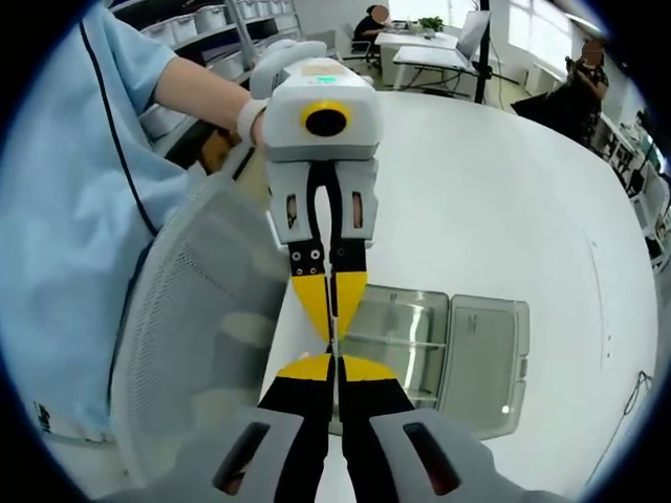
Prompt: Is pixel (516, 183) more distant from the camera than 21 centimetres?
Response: Yep

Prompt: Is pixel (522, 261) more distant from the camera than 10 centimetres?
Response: Yep

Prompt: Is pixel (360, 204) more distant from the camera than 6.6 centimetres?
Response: Yep

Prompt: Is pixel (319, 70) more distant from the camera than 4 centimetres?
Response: Yep

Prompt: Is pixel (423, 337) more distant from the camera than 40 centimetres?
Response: Nope

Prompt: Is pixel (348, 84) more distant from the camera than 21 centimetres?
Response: Nope

